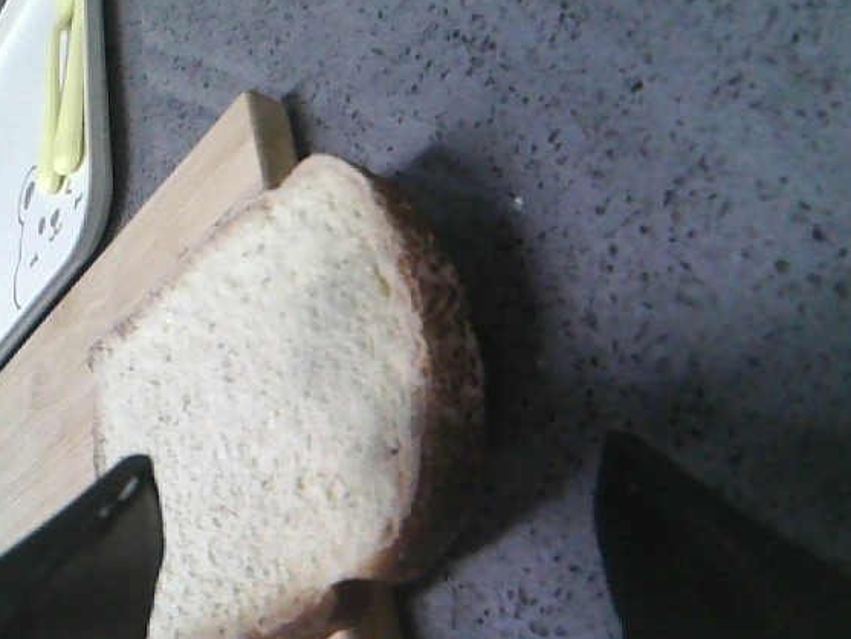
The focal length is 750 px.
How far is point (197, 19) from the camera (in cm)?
32.4
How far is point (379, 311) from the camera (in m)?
0.15
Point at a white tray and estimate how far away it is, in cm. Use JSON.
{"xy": [5, 246], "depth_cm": 45.5}
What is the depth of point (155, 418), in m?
0.21
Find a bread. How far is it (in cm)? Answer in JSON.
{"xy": [294, 379], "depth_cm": 17.0}
